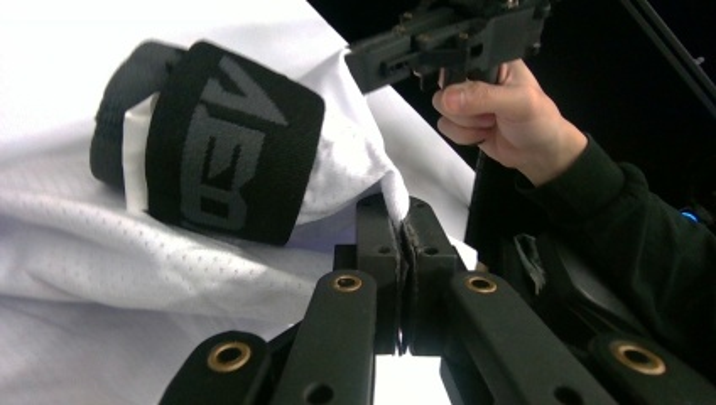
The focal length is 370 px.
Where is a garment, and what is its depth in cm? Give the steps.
Position in the image: (649, 248)
Edges: (609, 286), (682, 216)
Span in pixels = sqrt((682 - 609)^2 + (286 - 216)^2) = 101 px
Physical span ≈ 8.7 cm
Distance = focal length * physical span / span in pixels = 370 * 8.7 / 101 = 31.9 cm
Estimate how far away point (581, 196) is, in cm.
31.3
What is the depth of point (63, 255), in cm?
9.3
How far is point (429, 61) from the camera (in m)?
0.211
